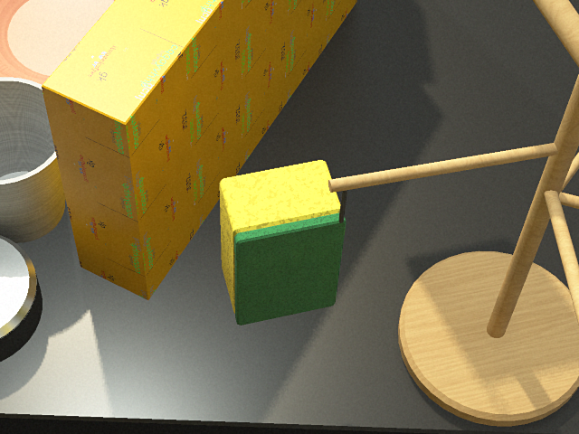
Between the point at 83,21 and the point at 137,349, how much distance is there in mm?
283

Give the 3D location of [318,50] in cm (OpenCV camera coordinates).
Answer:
(2.2, -12.5, 88.5)

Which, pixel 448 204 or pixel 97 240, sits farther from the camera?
pixel 448 204

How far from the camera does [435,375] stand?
73.2cm

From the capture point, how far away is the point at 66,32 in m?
0.892

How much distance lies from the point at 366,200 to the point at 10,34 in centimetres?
30.0

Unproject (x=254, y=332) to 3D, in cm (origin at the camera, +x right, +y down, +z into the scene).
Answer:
(-2.2, 7.4, 76.0)

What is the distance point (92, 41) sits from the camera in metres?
0.646

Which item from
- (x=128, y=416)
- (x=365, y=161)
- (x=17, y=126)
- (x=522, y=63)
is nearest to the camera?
(x=128, y=416)

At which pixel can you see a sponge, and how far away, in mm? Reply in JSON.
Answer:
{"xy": [280, 241], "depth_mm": 594}

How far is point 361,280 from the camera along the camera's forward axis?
2.573 feet

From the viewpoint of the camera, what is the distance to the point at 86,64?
0.636 meters

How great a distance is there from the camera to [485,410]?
2.361ft

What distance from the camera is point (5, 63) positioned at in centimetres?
86.6

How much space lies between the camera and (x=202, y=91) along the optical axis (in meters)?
0.697

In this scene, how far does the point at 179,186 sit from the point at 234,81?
0.247 feet

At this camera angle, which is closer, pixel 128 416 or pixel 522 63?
pixel 128 416
